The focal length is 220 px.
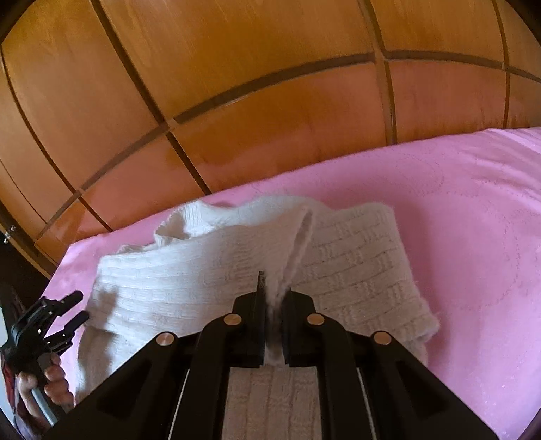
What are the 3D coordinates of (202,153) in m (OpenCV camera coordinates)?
(-0.118, -0.116, 0.355)

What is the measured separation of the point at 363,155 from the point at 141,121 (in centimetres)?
37.7

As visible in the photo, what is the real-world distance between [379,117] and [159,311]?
416 mm

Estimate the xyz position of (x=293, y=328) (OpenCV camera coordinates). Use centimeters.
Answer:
(1.0, 4.5, 8.2)

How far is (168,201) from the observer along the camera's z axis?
0.44 metres

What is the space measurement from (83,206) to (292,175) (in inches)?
22.78

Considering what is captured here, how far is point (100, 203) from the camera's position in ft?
1.44

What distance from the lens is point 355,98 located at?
275 millimetres

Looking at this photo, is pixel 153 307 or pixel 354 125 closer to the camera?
pixel 153 307

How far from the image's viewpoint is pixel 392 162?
0.921 feet

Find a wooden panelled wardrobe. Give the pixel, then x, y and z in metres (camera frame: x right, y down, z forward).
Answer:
(235, 77), at (-0.049, -0.203, 0.256)

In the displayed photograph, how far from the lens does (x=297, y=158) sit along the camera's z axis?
0.36m

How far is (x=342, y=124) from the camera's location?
311 millimetres

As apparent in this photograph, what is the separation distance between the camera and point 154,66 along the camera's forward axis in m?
0.23

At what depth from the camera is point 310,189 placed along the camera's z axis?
0.31 meters

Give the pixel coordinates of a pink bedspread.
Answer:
(464, 218)

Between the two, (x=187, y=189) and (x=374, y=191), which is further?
(x=187, y=189)

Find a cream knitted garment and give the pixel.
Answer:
(358, 267)

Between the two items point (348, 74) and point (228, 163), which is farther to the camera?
point (228, 163)

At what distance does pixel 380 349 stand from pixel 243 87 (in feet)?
1.07
